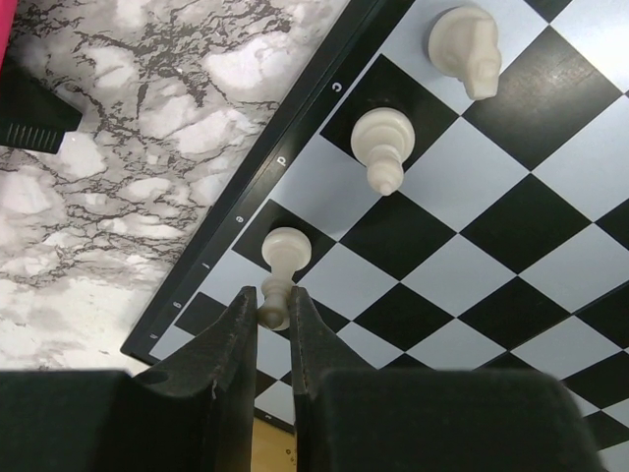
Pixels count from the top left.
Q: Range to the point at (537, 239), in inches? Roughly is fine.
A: It's 6 inches away.
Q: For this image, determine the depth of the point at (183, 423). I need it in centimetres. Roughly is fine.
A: It's about 5 centimetres away.
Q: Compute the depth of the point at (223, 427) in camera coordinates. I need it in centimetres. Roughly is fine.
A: Roughly 6 centimetres from the viewpoint.
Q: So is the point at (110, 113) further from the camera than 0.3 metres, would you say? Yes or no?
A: no
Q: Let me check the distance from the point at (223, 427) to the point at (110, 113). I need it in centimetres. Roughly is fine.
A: I'd say 14 centimetres.
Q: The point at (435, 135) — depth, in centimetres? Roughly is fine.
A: I'd say 14 centimetres.
